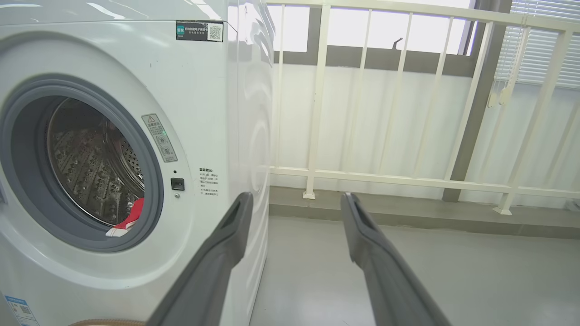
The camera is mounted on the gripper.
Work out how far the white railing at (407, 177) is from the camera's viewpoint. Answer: 129.4cm from the camera.
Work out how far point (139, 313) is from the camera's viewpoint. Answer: 45.6cm from the camera.
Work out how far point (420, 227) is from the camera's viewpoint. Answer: 120.7cm from the camera.
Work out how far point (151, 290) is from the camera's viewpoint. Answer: 43.3cm from the camera.
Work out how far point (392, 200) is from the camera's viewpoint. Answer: 136.0cm from the camera.
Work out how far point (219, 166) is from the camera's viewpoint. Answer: 35.0cm from the camera.
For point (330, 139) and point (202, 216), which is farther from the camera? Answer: Point (330, 139) is further away.
